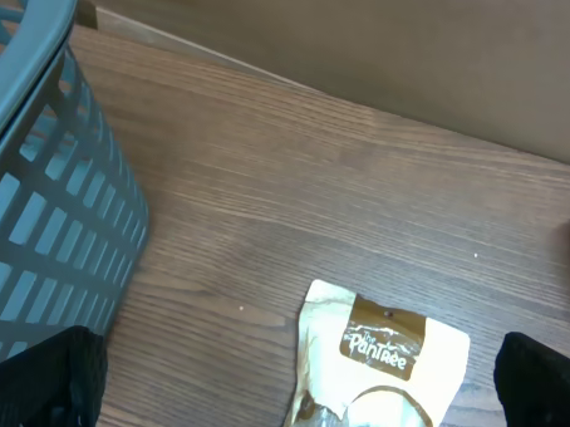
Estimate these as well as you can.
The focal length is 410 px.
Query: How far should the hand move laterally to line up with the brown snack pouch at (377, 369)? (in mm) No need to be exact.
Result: right 70
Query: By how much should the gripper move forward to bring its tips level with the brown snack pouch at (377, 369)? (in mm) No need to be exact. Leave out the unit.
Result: 184
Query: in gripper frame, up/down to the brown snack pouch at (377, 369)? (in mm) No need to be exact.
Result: down 210
